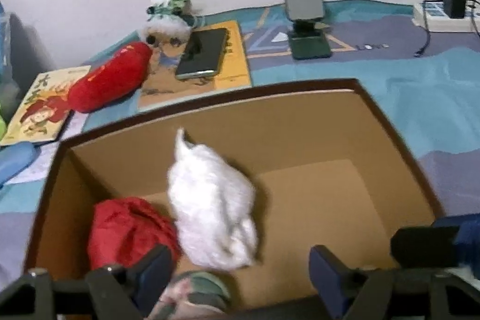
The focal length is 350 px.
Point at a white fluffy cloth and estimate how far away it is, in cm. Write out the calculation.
Location: (210, 203)
Edges: (208, 146), (215, 270)
Span in pixels = sqrt((215 - 208)^2 + (270 - 146)^2) = 124 px
Physical span: about 11.1 cm
Distance = focal length * physical span / span in pixels = 350 * 11.1 / 124 = 31.3 cm
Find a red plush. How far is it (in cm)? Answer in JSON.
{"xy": [110, 77], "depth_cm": 52.6}
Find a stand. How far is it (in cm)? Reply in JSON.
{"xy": [304, 14], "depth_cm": 53.9}
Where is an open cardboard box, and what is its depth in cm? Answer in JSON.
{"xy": [360, 130], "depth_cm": 33.9}
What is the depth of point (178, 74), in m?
0.533
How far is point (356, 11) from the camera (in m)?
0.636
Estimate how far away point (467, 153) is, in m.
0.366
